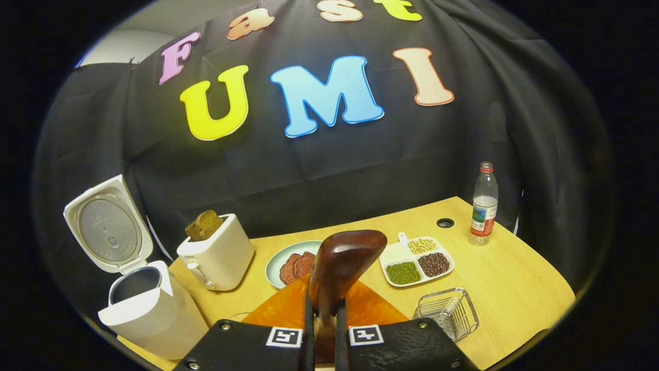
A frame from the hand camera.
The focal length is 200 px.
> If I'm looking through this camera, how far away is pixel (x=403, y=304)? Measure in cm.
Roughly 28 centimeters.
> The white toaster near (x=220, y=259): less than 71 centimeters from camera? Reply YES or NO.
YES
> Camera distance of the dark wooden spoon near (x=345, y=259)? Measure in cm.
Maybe 7 centimeters.
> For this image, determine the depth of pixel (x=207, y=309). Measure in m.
It's about 0.32 meters away.
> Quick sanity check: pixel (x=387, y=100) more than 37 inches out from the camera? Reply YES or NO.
NO
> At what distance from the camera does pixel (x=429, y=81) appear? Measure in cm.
Its depth is about 57 centimeters.
